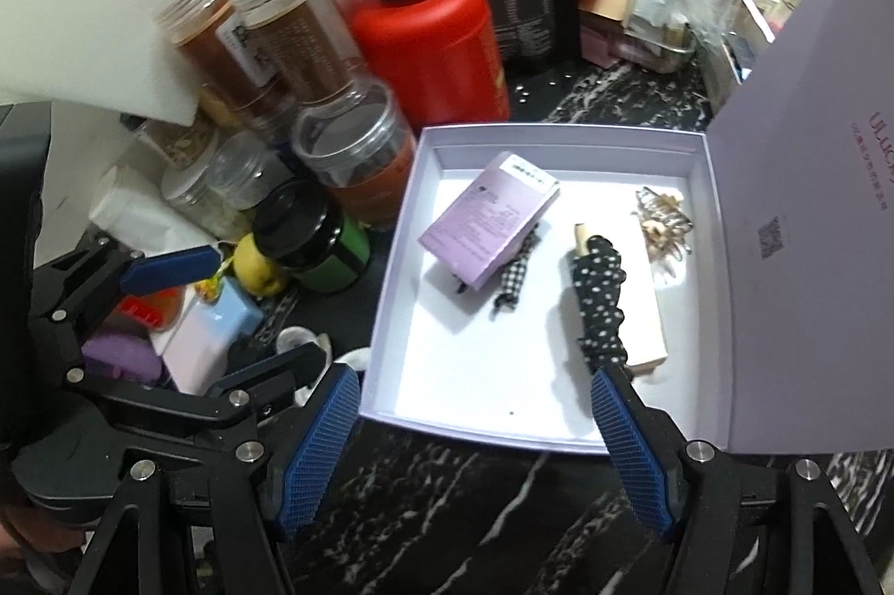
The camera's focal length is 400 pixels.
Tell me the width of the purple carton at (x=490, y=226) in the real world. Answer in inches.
2.1 inches
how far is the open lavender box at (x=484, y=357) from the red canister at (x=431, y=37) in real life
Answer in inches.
8.7 inches
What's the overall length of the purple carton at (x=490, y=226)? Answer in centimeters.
9.0 centimeters
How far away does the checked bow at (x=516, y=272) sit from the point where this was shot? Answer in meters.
0.279 meters
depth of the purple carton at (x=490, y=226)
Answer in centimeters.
25.5 centimeters
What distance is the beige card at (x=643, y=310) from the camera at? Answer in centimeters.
23.3 centimeters
